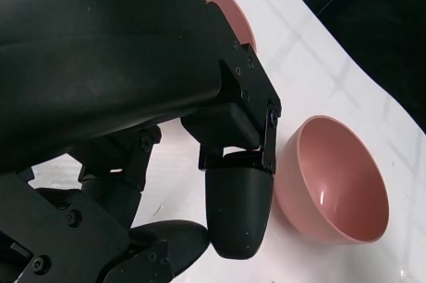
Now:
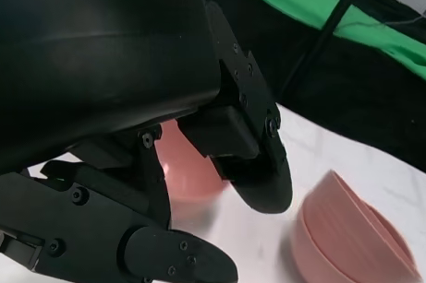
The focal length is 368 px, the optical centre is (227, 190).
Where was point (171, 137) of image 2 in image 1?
hidden
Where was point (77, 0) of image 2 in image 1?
on the gripper
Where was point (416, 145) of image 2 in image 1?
out of view
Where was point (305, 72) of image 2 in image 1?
out of view
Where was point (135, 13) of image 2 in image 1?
on the gripper
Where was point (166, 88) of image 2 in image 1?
on the gripper
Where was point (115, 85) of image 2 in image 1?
on the gripper
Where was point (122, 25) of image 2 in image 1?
on the gripper
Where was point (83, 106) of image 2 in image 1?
on the gripper
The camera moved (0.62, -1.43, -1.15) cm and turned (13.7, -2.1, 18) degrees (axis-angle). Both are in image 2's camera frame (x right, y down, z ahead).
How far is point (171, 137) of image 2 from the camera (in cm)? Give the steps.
Same point in image 1: hidden, so can't triangulate
Estimated depth ≈ 33.0 cm
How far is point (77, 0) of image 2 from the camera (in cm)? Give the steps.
Same point in image 1: it moves with the camera, so can't triangulate
Estimated depth ≈ 6.2 cm
